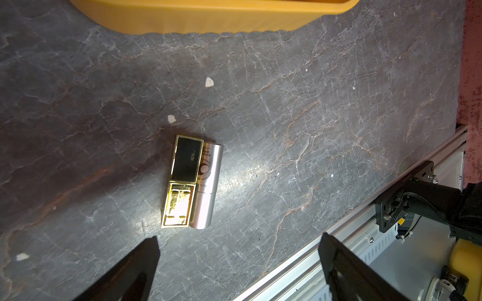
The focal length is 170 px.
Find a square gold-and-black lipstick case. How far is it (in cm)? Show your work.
Pixel: (188, 145)
Endpoints: (175, 226), (190, 137)
Apparent size = √((190 - 175)² + (226 - 137)²) = 90 px
True size ≈ 7.5 cm
Distance = focal length × true size / apparent size = 170 × 7.5 / 90 = 14.2 cm
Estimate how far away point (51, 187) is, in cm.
12.7
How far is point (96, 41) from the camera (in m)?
0.127
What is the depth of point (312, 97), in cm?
22.2
